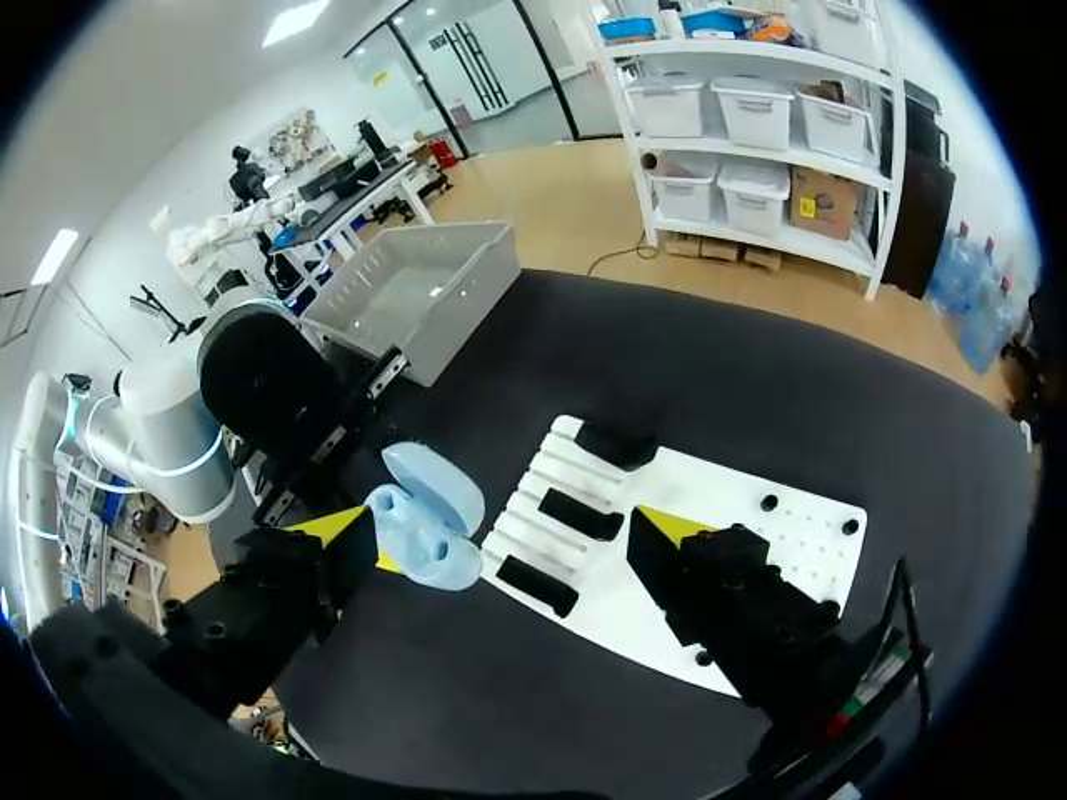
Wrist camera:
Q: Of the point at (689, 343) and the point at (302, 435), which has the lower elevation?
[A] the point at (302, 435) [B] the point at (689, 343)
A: B
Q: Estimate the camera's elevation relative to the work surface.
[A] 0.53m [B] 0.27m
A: B
